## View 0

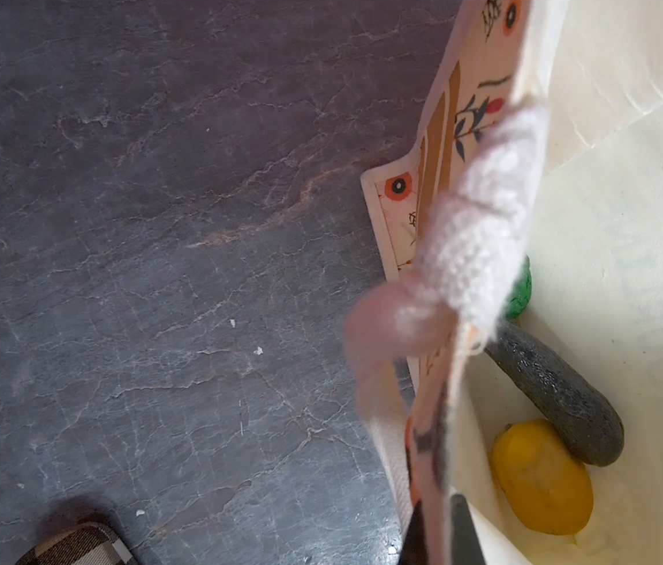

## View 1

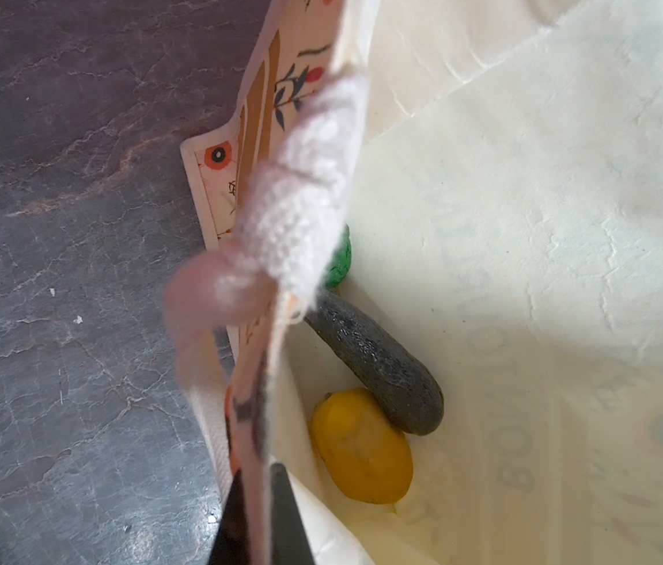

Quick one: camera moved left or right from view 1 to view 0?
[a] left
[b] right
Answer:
a
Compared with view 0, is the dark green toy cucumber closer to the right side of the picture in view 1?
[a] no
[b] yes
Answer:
a
